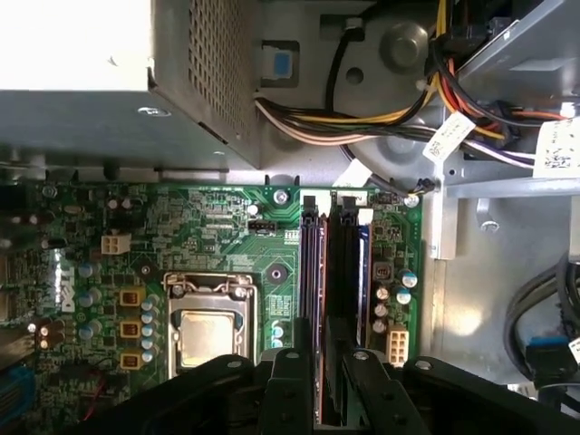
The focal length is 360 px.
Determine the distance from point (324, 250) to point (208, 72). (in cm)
11.1
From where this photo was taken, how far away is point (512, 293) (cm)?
21.6
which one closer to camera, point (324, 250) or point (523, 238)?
point (324, 250)
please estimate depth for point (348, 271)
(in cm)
18.2
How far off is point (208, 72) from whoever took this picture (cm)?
9.2
